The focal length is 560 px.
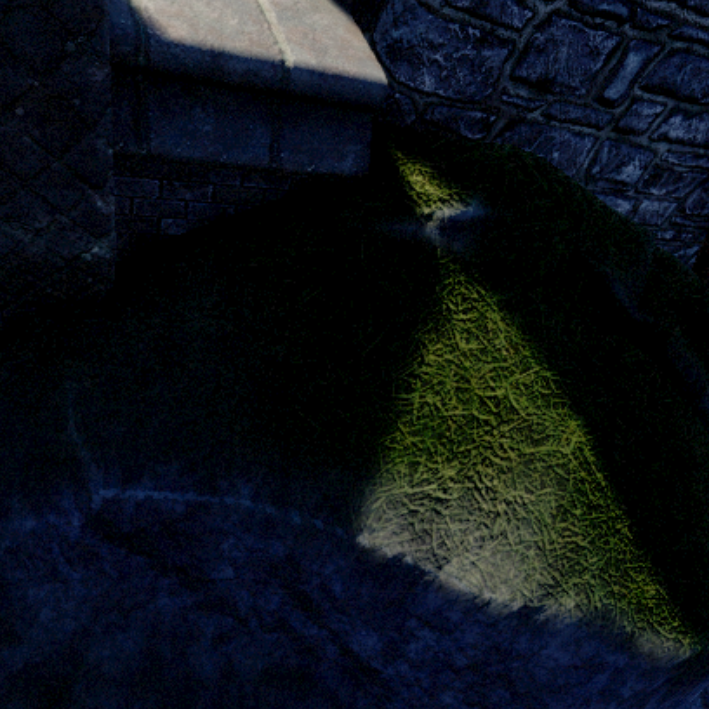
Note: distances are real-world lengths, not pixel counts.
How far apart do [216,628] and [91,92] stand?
3.11m

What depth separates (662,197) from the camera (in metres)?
4.86

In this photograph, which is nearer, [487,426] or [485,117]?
[487,426]

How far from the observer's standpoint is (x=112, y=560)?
134 inches

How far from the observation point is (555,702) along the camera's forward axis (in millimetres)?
3276

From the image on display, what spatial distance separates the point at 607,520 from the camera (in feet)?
10.1

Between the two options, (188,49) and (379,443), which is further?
(379,443)

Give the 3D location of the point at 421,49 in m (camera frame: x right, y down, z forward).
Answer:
(0.37, -1.62, 3.19)

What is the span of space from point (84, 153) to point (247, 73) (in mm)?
903

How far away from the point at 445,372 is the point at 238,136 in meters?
1.61

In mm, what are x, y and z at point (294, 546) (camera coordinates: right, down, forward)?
(-346, 1138, 3168)

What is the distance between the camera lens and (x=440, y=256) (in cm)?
325

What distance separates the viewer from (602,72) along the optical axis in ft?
11.9

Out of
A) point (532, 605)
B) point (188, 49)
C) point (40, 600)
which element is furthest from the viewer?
point (40, 600)

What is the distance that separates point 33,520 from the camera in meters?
3.31

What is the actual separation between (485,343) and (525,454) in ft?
2.21

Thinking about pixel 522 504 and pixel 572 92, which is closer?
pixel 522 504

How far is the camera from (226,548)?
10.8ft

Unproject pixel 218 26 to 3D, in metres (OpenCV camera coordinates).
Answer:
(-0.61, -1.45, 2.73)

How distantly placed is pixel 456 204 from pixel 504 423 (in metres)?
1.25

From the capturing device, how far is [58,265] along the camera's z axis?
2606 mm

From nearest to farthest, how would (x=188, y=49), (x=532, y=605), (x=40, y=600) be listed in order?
(x=188, y=49) → (x=532, y=605) → (x=40, y=600)

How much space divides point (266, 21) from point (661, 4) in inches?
89.4
